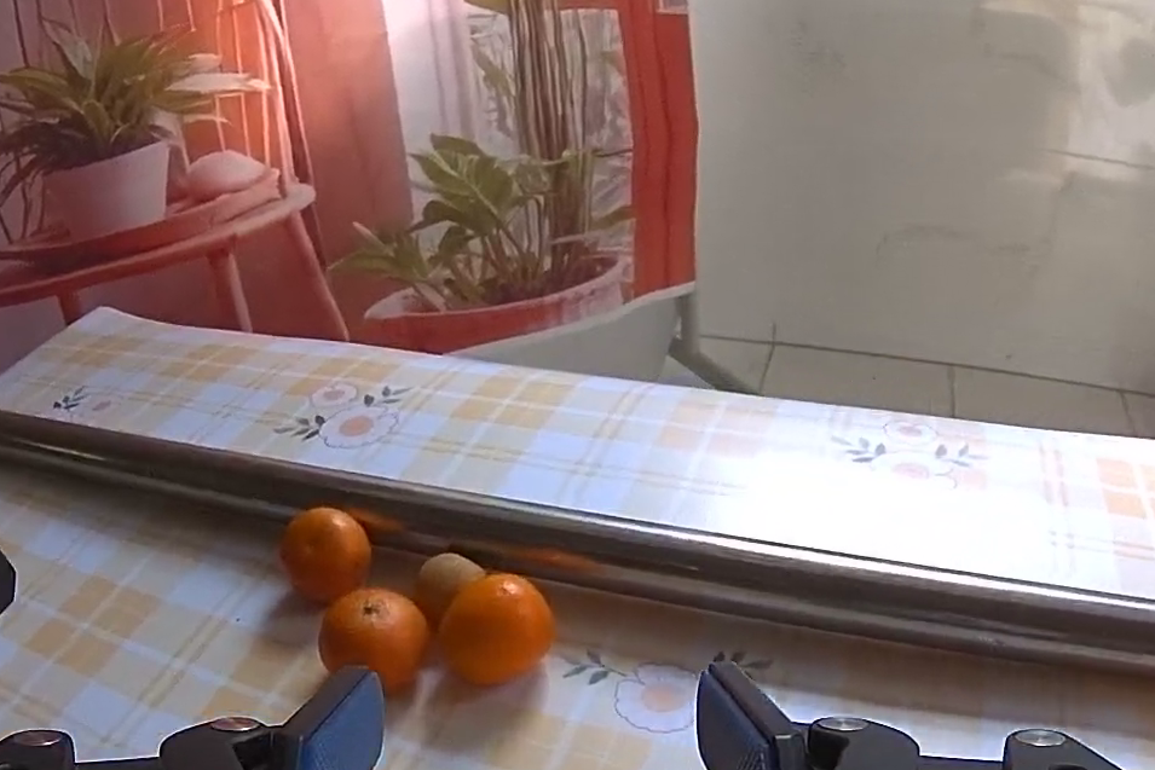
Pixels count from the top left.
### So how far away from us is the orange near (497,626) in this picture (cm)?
Approximately 29.0 centimetres.

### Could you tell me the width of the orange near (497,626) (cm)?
Roughly 3.8 centimetres.

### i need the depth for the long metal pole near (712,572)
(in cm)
It's about 30.4 centimetres away.

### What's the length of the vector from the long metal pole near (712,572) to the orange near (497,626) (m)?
Roughly 0.076 metres in a straight line.

